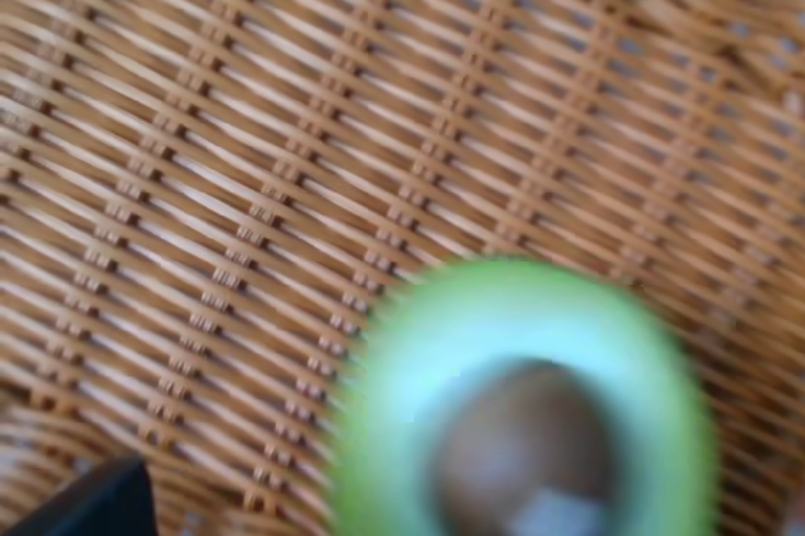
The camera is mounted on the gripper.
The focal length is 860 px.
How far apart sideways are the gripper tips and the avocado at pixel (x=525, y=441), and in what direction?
right by 0.8 cm

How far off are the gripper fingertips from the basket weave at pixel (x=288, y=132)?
about 11.2 cm

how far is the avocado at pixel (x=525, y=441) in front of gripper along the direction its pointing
about 3.7 cm

